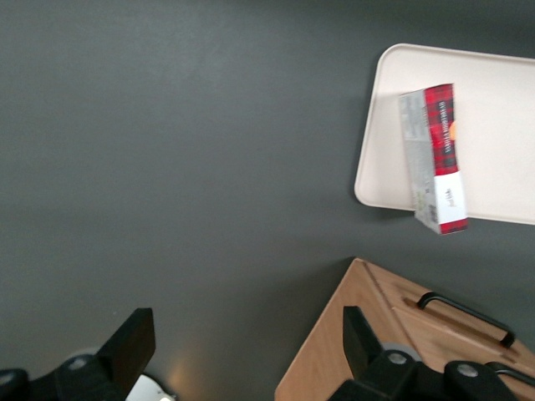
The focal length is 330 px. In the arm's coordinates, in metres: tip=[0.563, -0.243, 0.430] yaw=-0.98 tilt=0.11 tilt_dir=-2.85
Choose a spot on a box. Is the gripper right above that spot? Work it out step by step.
Box: pixel (428, 120)
Spot straight below the gripper: (269, 170)
Offset right in the image: about 0.220 m
Offset up in the image: about 0.085 m
Image right, in the arm's axes = (cos(yaw), sin(yaw)) = (cos(-0.98), sin(-0.98)) = (0.557, -0.830)
Image up, in the arm's axes = (-sin(yaw), cos(yaw)) = (0.830, 0.557)
Move = offset right * image right + offset up * image up = 0.220 * (0.557, -0.830) + 0.085 * (0.830, 0.557) = (0.193, -0.135) m
Goal = tip + move = (0.563, -0.243) + (0.193, -0.135) = (0.756, -0.378) m
Distance to move = sqrt(0.193^2 + (-0.135)^2) = 0.236 m
Lined up (within 0.02 m)? 0.236 >= 0.02, so no
